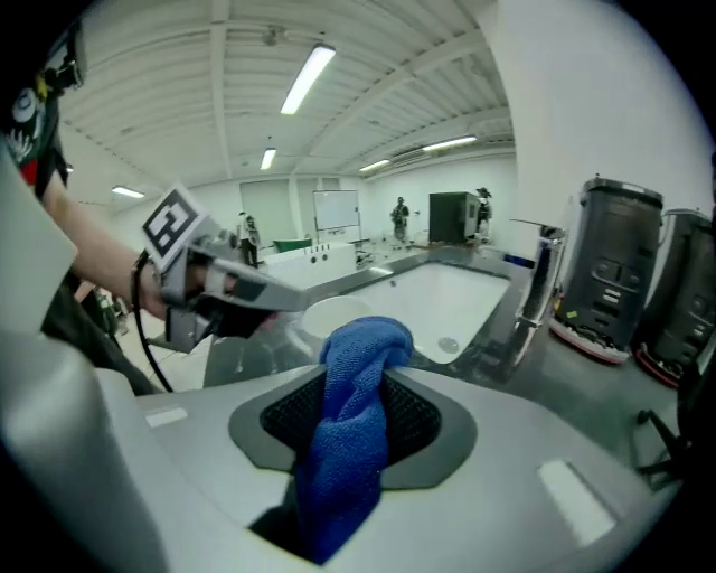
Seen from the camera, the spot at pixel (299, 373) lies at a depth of 86 mm.
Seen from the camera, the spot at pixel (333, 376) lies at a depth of 86 mm.
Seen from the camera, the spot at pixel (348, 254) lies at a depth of 3054 mm.
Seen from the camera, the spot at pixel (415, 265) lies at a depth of 599 mm.
